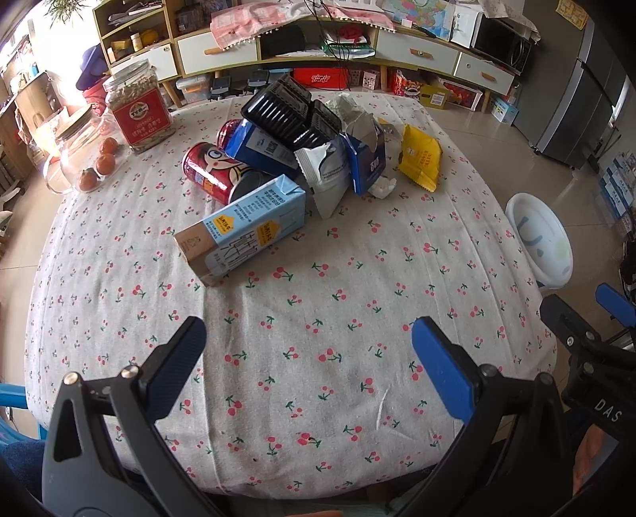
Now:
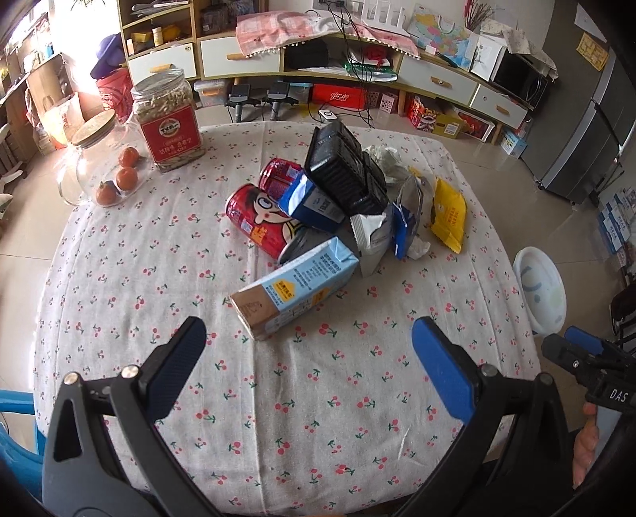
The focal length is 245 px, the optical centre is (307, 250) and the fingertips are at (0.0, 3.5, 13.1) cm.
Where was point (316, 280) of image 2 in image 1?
[257, 213]
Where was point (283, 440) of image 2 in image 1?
[234, 399]
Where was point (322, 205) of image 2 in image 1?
[269, 147]
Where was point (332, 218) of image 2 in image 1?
[284, 163]
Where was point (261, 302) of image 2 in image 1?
[200, 237]
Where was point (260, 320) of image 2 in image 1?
[198, 254]
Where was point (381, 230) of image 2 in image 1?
[330, 161]
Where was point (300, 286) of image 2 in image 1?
[239, 218]
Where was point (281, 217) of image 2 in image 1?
[229, 163]
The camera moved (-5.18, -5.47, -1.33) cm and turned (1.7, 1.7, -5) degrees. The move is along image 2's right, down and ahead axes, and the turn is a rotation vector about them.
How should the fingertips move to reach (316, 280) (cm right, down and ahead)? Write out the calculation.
Match in image 1: (257, 213)
Lens distortion: small
Corrected for the turn = (257, 213) rotated by (-1.7, -1.7, 5) degrees = (253, 216)
Shift in y = 216 - 280 = -64 px
Pixels from centre = 216 - 250 = -34 px
Depth = (focal length × move down - pixels from centre × move ahead) / shift = (245 × (-5.47) - (-34) × (-1.33)) / (-64) = (-1340.15 - 45.22) / (-64) = -1385.37 / (-64) = 21.6 cm
Right of the camera = (x - centre x) × depth / focal length = (316 - 307) × 21.6 / 245 = 0.8 cm
Down from the camera = (y - centre y) × depth / focal length = (280 - 250) × 21.6 / 245 = 2.6 cm
From the fingertips = (right, down, depth) - fingertips = (0.8, 2.6, 21.6) - (0.0, 3.5, 13.1) = (0.8, -0.9, 8.5) cm
Is that point where the fingertips would close? no
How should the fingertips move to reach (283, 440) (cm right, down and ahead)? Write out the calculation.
Match in image 1: (234, 399)
Lens distortion: too large to triangulate
Depth by eye ≈ 17.2 cm
Right of the camera ≈ -2.2 cm
Down from the camera ≈ 17.4 cm
From the fingertips = (right, down, depth) - fingertips = (-2.2, 17.4, 17.2) - (0.0, 3.5, 13.1) = (-2.2, 13.9, 4.1) cm
Is that point where the fingertips would close? no
